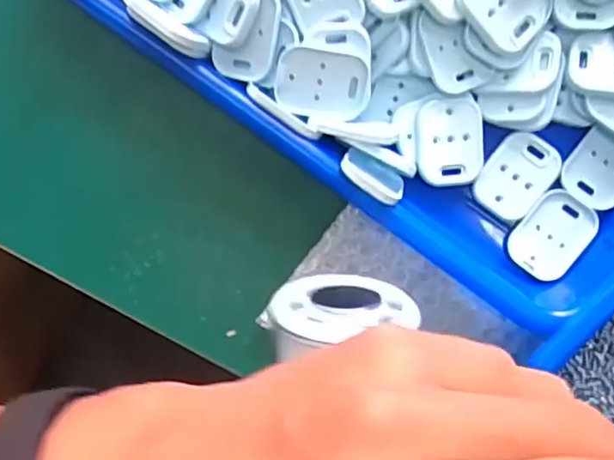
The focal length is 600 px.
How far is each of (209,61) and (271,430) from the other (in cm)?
17.5

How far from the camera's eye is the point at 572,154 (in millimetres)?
282

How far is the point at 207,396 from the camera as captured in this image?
0.635 ft

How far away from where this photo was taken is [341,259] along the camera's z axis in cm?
29.2

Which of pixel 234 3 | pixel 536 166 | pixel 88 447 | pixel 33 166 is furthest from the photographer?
pixel 33 166

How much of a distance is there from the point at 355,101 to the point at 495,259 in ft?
0.33

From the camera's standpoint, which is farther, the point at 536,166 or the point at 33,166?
the point at 33,166

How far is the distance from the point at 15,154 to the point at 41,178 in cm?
2.1

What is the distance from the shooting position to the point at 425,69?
268 millimetres

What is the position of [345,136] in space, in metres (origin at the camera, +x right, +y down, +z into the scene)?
(0.017, -0.041, 0.264)

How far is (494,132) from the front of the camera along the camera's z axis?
0.28 meters

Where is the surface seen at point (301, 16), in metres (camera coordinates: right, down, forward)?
(-0.002, -0.091, 0.257)

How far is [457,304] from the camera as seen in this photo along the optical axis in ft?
0.95

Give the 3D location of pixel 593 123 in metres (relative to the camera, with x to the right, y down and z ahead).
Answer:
(0.130, -0.048, 0.277)

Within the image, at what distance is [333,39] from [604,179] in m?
0.14

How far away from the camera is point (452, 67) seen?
0.27m

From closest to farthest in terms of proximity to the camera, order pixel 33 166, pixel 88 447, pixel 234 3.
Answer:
pixel 88 447
pixel 234 3
pixel 33 166

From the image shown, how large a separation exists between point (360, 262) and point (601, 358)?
0.12 metres

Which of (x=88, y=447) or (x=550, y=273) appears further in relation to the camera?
(x=550, y=273)

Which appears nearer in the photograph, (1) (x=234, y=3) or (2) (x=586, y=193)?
(1) (x=234, y=3)

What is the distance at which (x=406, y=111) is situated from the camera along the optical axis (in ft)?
0.92

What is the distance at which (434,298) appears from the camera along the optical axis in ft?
0.96

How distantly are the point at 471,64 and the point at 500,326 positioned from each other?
122mm
